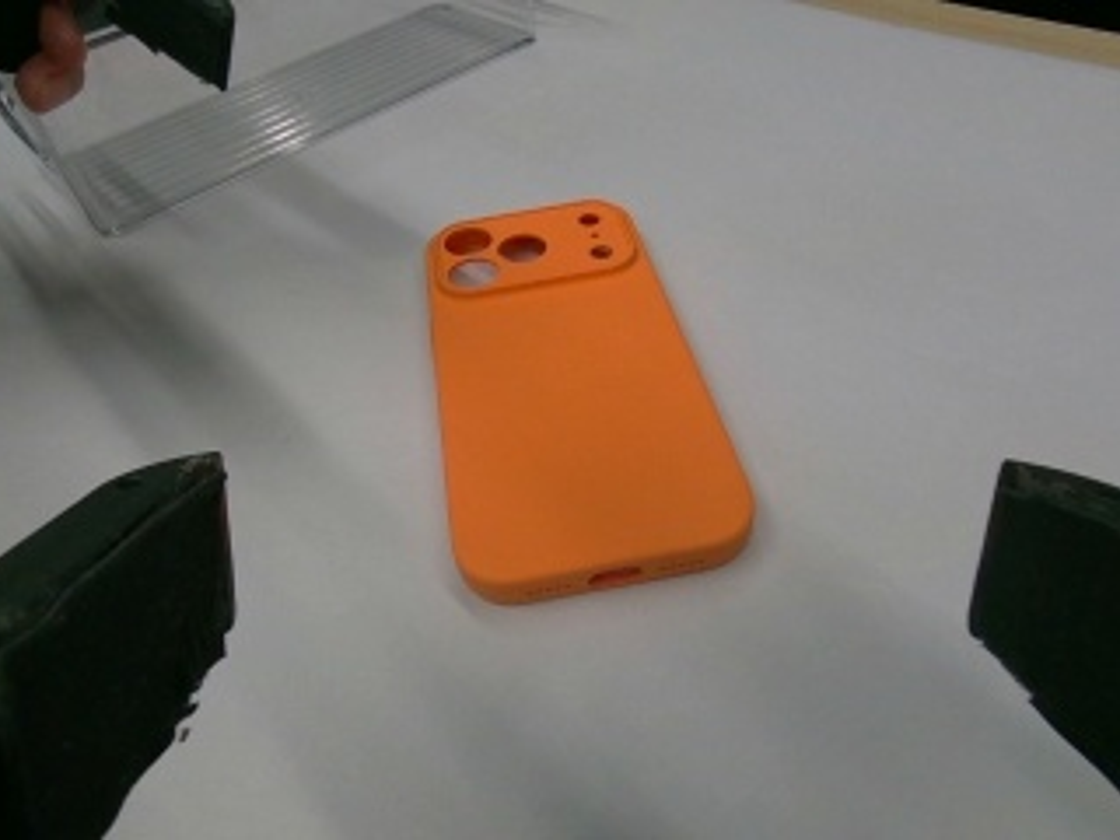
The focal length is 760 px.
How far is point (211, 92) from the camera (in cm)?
40.3
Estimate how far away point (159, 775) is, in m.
0.166
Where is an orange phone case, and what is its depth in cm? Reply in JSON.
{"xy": [600, 495], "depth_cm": 19.0}
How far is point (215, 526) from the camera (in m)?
0.073
